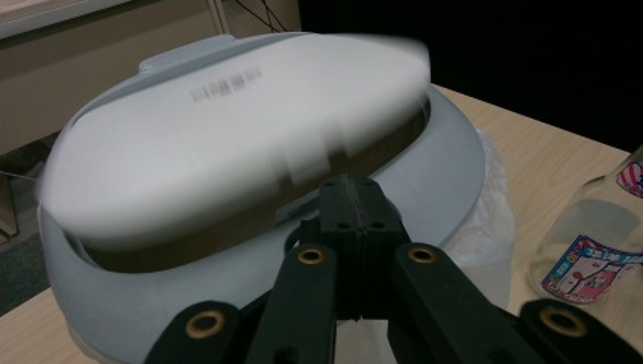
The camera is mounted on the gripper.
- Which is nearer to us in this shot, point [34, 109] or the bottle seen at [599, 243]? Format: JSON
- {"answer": "bottle seen at [599, 243]"}
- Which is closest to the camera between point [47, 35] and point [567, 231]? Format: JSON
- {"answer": "point [567, 231]"}
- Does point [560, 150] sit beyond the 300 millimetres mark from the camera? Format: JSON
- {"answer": true}
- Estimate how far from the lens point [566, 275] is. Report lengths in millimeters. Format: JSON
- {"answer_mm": 295}
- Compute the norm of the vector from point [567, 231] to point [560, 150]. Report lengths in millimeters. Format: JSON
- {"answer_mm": 261}
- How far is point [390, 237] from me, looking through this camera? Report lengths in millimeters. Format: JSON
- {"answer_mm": 79}
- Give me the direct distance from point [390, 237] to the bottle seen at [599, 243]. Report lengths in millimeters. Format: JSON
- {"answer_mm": 267}
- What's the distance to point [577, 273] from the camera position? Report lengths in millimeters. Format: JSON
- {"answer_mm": 285}
